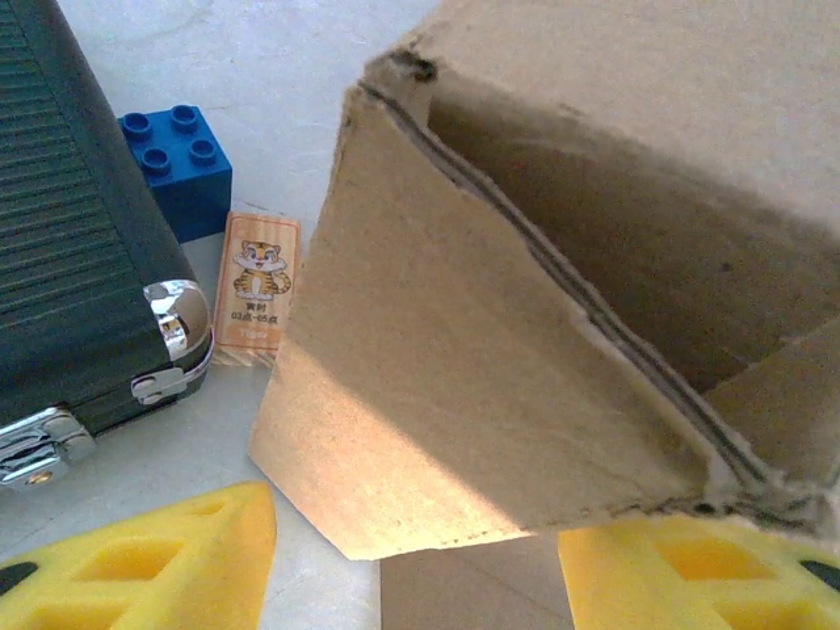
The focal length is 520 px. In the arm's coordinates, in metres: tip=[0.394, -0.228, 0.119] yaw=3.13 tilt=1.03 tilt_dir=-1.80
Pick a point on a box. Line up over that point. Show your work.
Box: pixel (565, 320)
Where the gripper would land: (417, 511)
Gap right in the picture ≈ -0.004 m
Gap up in the picture ≈ 0.009 m
Picture right, in the arm's axes = (cos(yaw), sin(yaw)) = (cos(3.13), sin(3.13)) = (-1.000, 0.012)
Picture up, in the arm's axes = (-sin(yaw), cos(yaw)) = (-0.012, -1.000)
Move = gap right × picture right + gap up × picture up = -0.004 × (-1.000, 0.012) + 0.009 × (-0.012, -1.000) = (0.004, -0.009) m
Target = tip + move = (0.394, -0.228) + (0.004, -0.009) = (0.398, -0.237) m
Distance to move = √(0.004² + (-0.009)²) = 0.010 m
Lined up before moving (within 0.02 m)? 0.010 < 0.02, so yes
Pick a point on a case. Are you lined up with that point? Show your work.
Case: pixel (106, 335)
Where the gripper would land: (417, 511)
Gap right in the picture ≈ -0.065 m
Gap up in the picture ≈ 0.040 m
Picture right, in the arm's axes = (cos(yaw), sin(yaw)) = (cos(3.13), sin(3.13)) = (-1.000, 0.012)
Picture up, in the arm's axes = (-sin(yaw), cos(yaw)) = (-0.012, -1.000)
Move = gap right × picture right + gap up × picture up = -0.065 × (-1.000, 0.012) + 0.040 × (-0.012, -1.000) = (0.065, -0.041) m
Target = tip + move = (0.394, -0.228) + (0.065, -0.041) = (0.459, -0.269) m
Distance to move = √(0.065² + (-0.041)²) = 0.077 m
Lined up (within 0.02 m)? 0.077 ≥ 0.02, so no
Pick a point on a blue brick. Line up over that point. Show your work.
Blue brick: pixel (179, 156)
Where the gripper would land: (417, 511)
Gap right in the picture ≈ -0.068 m
Gap up in the picture ≈ 0.124 m
Picture right, in the arm's axes = (cos(yaw), sin(yaw)) = (cos(3.13), sin(3.13)) = (-1.000, 0.012)
Picture up, in the arm's axes = (-sin(yaw), cos(yaw)) = (-0.012, -1.000)
Move = gap right × picture right + gap up × picture up = -0.068 × (-1.000, 0.012) + 0.124 × (-0.012, -1.000) = (0.067, -0.125) m
Target = tip + move = (0.394, -0.228) + (0.067, -0.125) = (0.461, -0.353) m
Distance to move = √(0.067² + (-0.125)²) = 0.142 m
Lined up before moving (within 0.02 m)? 0.142 ≥ 0.02, so no
